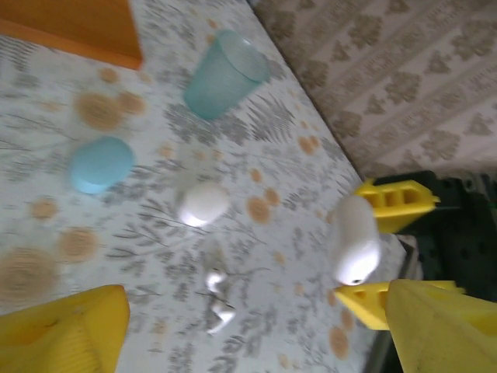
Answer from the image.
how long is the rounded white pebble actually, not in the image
60 mm

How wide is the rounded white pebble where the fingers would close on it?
42 mm

